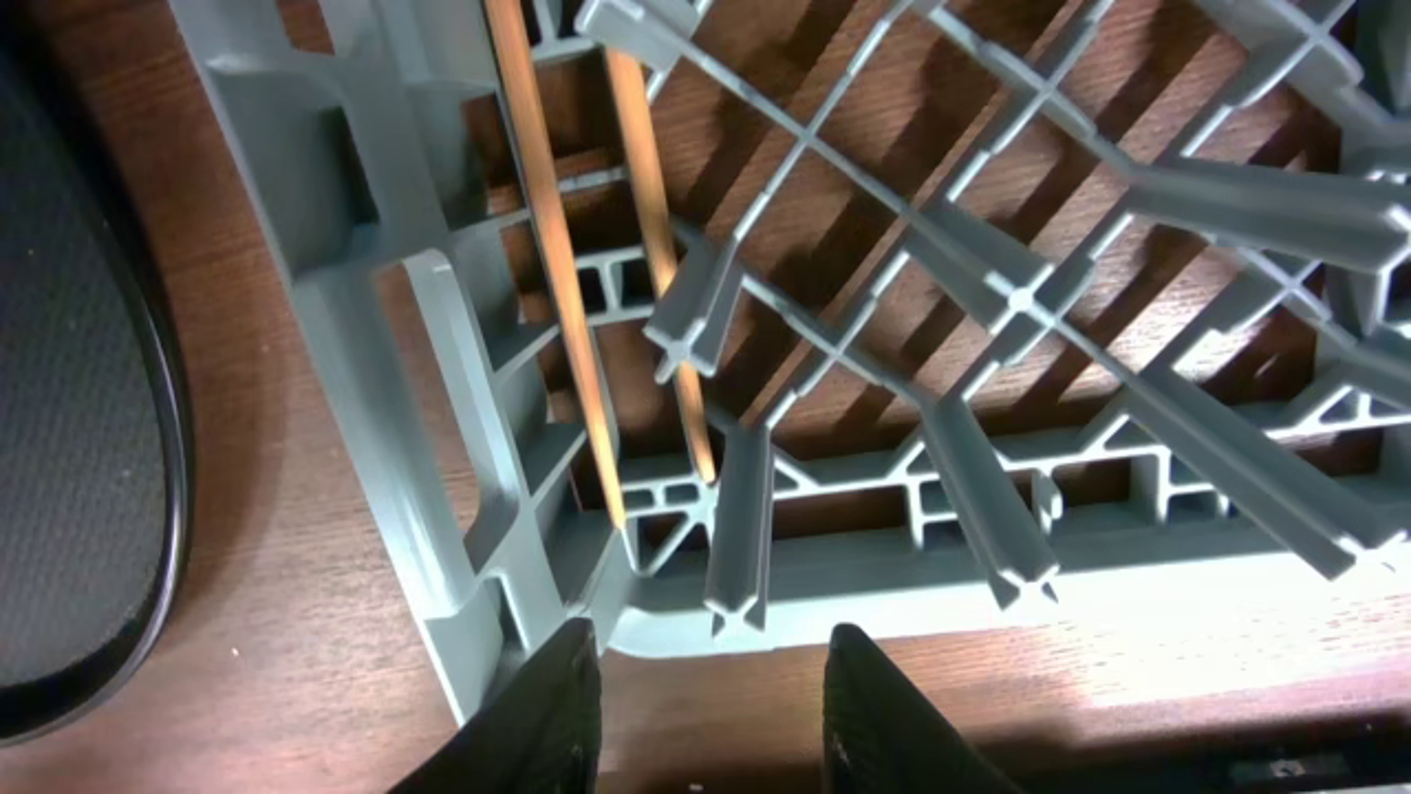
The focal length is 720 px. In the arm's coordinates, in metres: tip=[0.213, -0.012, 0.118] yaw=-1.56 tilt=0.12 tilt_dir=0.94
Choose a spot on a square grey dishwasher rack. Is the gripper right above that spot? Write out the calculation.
Square grey dishwasher rack: pixel (375, 106)
Where the gripper would land: (744, 364)
Offset right in the picture ≈ -0.063 m
Offset up in the picture ≈ 0.070 m
Picture right, in the arm's axes = (cos(yaw), sin(yaw)) = (cos(-1.56), sin(-1.56)) = (0.011, -1.000)
Picture up, in the arm's axes = (-sin(yaw), cos(yaw)) = (1.000, 0.011)
Move = offset right * picture right + offset up * picture up = -0.063 * (0.011, -1.000) + 0.070 * (1.000, 0.011) = (0.069, 0.064) m
New position = tip + move = (0.213, -0.012) + (0.069, 0.064) = (0.282, 0.052) m
Distance to move = sqrt(0.069^2 + 0.064^2) = 0.094 m
Lined up (within 0.02 m)? 0.094 >= 0.02, so no
